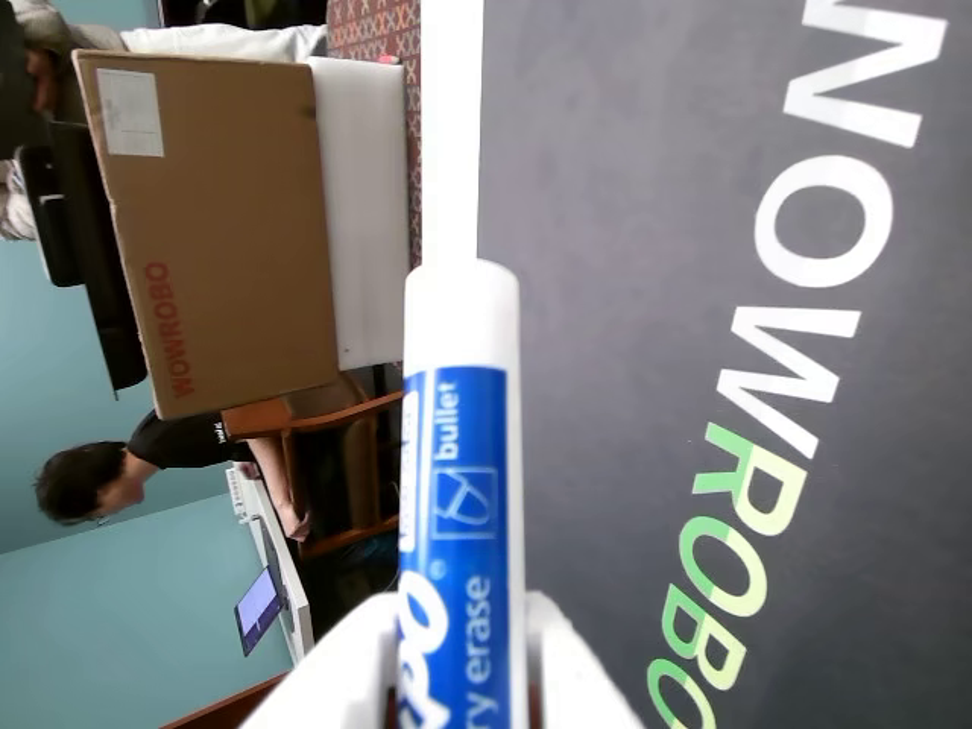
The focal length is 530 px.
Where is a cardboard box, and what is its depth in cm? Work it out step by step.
Position in the image: (207, 151)
Edge pixels: (190, 58), (270, 395)
Apparent size = √((270 - 190)² + (395 - 58)²) = 346 px
Actual size ≈ 35.6 cm
Distance = focal length × actual size / apparent size = 530 × 35.6 / 346 = 54.5 cm
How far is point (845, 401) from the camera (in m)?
0.16
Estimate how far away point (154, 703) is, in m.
1.66
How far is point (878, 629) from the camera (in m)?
0.16
